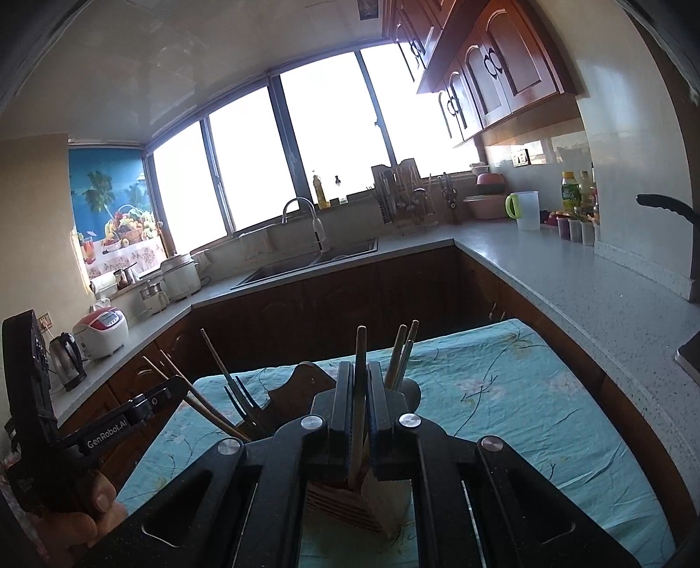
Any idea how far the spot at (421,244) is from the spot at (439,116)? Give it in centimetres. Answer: About 101 centimetres
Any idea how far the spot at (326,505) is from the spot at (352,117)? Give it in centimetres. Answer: About 200 centimetres
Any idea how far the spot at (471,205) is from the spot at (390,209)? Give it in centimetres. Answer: About 46 centimetres
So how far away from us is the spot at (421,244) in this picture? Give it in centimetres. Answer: About 113 centimetres
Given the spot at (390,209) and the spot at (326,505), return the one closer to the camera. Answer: The spot at (326,505)
